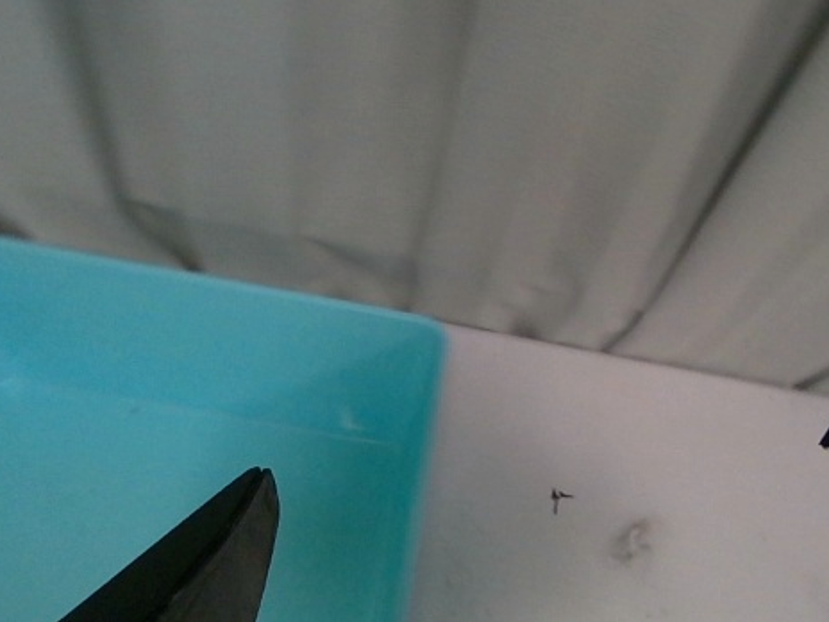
What is the distance that the fingertips are from the turquoise plastic box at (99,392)? (in mm)
Answer:
Looks like 357mm.
